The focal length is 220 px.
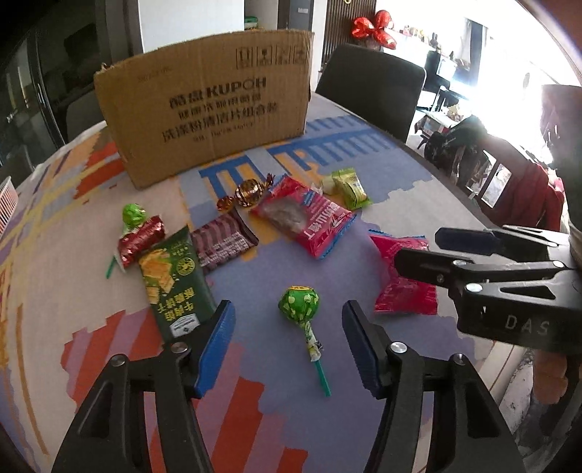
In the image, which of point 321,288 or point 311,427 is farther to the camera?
point 321,288

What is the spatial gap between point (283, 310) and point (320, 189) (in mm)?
126

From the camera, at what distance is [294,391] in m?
0.119

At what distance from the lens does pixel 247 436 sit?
100 mm

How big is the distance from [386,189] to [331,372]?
0.197 m

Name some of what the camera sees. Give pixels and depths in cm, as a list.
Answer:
- green lollipop (299, 306): 13.2 cm
- dark green biscuit pack (175, 284): 13.9 cm

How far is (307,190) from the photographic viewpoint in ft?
0.631

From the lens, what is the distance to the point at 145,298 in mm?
147

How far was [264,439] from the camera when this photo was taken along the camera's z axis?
0.099 m

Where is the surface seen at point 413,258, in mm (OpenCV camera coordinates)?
(74, 7, 117)

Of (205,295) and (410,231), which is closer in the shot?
(205,295)

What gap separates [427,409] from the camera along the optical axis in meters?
0.105

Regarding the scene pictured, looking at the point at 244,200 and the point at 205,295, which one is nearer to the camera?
the point at 205,295

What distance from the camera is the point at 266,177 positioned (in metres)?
0.211

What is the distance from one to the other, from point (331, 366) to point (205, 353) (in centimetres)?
8.9

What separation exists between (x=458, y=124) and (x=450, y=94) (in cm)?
342.4

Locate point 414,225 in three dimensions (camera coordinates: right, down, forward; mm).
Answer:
(128, -23, 201)

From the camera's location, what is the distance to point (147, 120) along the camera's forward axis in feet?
0.517
